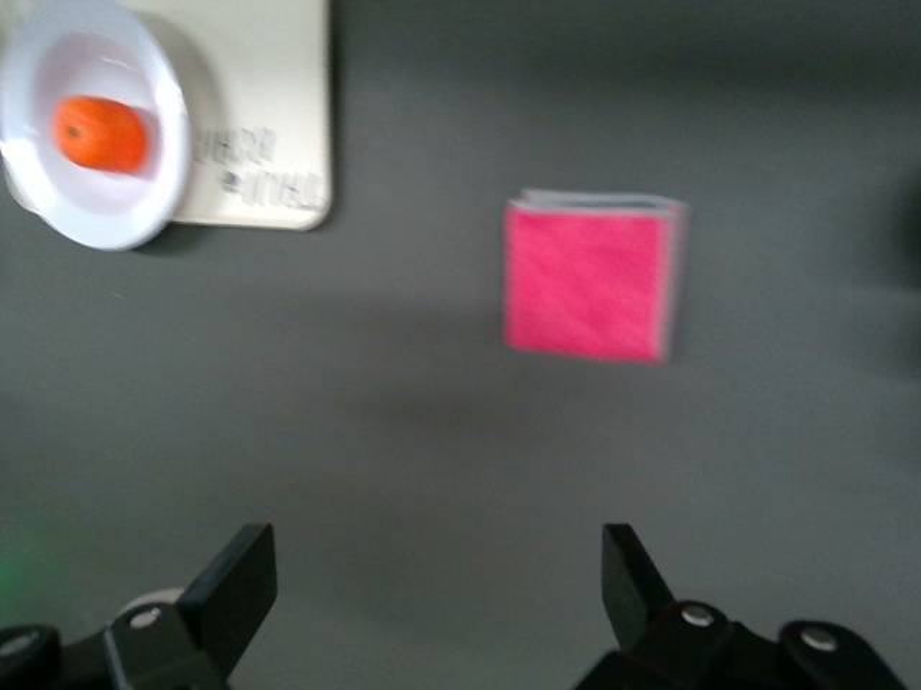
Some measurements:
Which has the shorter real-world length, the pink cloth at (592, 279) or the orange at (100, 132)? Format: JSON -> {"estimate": "orange"}
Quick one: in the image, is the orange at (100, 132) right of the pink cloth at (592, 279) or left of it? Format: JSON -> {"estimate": "left"}
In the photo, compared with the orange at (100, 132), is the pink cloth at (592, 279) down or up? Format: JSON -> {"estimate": "down"}
